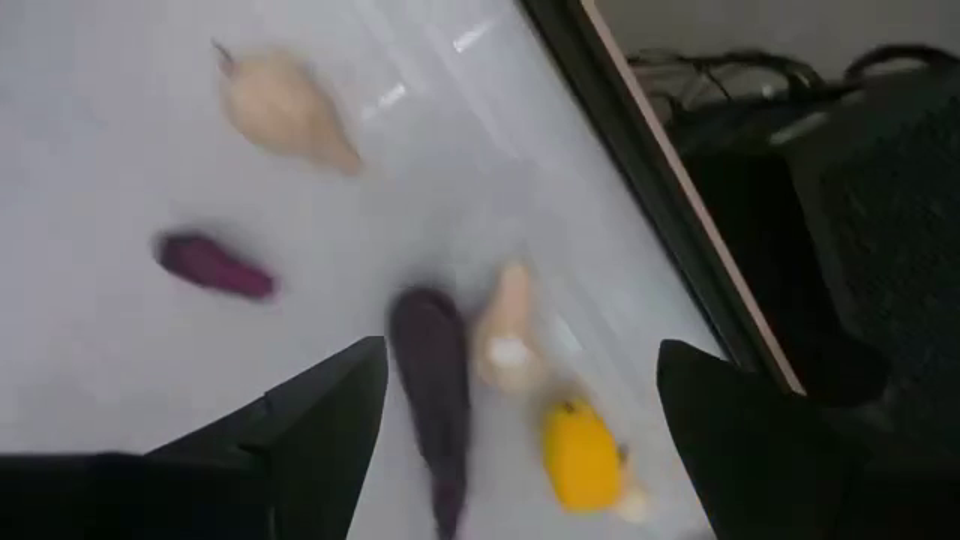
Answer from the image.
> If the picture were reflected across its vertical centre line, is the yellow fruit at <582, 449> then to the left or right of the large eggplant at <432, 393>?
Left
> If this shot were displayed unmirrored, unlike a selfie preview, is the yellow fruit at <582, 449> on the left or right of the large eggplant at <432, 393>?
Right
